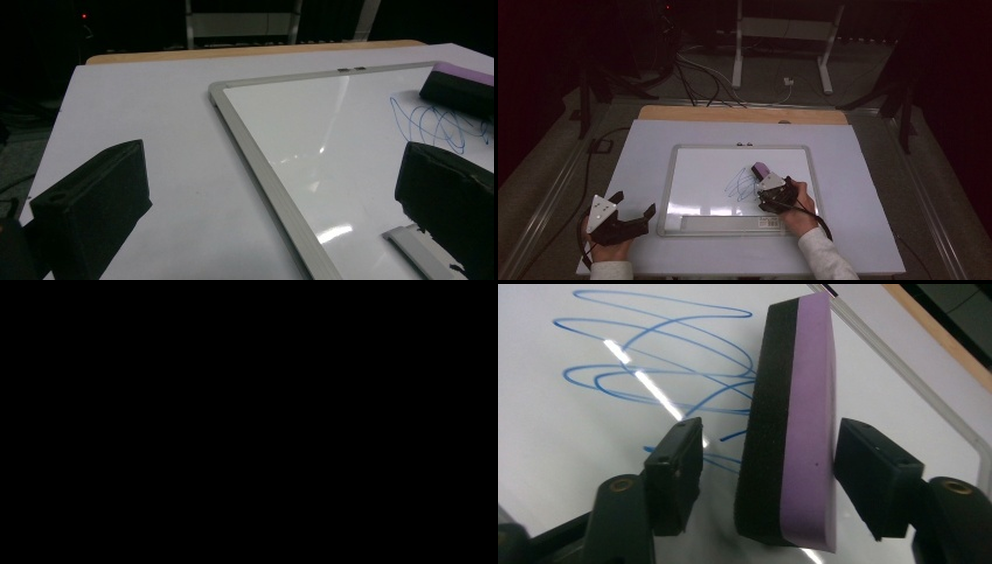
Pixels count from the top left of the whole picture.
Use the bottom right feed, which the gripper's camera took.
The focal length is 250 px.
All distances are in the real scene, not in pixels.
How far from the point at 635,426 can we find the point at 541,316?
70 mm

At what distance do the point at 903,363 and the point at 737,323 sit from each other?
151 millimetres

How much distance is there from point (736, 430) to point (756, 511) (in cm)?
5.7

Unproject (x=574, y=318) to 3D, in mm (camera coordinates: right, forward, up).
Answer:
(-83, 123, 52)

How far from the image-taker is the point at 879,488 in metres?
0.071

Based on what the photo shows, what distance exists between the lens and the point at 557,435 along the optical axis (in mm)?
102

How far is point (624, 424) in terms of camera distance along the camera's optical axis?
113 millimetres

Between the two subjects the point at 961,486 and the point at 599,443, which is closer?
the point at 961,486

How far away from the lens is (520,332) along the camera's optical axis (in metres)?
0.112

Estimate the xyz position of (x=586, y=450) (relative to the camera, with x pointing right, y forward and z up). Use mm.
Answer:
(-65, 103, -11)

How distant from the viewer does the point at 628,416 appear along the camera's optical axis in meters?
0.114

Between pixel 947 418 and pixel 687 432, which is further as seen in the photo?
pixel 947 418

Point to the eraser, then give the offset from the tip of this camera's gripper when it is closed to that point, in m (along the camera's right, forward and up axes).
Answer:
(795, 418), offset (0.008, -0.029, 0.008)

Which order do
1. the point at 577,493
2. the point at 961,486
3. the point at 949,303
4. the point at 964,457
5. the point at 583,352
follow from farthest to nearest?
1. the point at 949,303
2. the point at 964,457
3. the point at 583,352
4. the point at 577,493
5. the point at 961,486

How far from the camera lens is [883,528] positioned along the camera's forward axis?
70mm

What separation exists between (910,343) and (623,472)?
0.903 ft

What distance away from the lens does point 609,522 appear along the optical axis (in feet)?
0.171

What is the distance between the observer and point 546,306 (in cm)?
12.0
